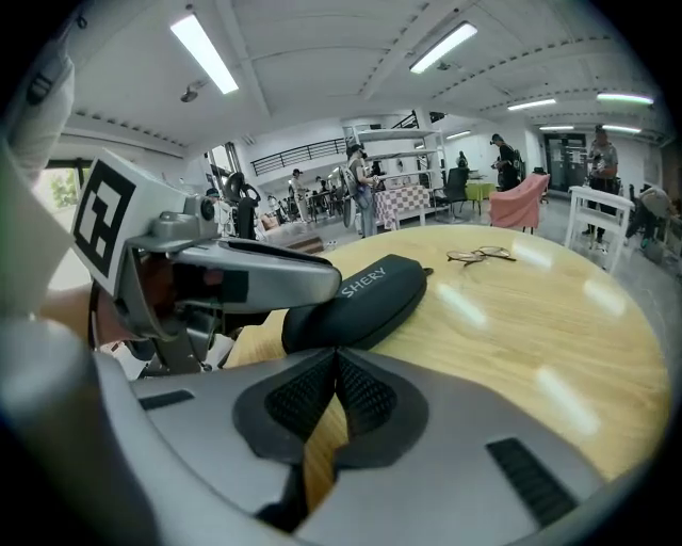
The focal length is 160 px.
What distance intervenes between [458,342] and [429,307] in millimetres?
52

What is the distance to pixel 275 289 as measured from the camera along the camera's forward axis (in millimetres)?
94

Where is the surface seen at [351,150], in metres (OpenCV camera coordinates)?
(0.173, -1.664, 1.951)

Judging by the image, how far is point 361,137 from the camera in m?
2.420

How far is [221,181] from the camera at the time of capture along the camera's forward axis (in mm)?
4077

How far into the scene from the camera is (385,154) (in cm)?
249.6

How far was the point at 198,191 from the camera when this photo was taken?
211.0 centimetres

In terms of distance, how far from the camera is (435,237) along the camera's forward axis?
1.077 feet

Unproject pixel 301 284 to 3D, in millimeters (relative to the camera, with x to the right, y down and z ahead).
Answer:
(-24, 9, 102)

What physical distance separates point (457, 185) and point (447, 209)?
130.3cm

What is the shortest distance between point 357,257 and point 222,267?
0.916 feet

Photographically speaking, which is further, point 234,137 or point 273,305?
point 234,137

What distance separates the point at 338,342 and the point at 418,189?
2.383 meters

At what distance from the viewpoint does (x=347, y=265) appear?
316 mm

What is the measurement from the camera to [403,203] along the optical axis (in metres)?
1.939

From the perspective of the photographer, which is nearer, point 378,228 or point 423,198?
point 423,198

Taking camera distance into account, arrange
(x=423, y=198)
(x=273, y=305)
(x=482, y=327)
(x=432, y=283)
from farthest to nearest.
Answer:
(x=423, y=198) → (x=432, y=283) → (x=482, y=327) → (x=273, y=305)

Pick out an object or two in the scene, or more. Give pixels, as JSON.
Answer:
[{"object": "case", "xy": [356, 304]}]
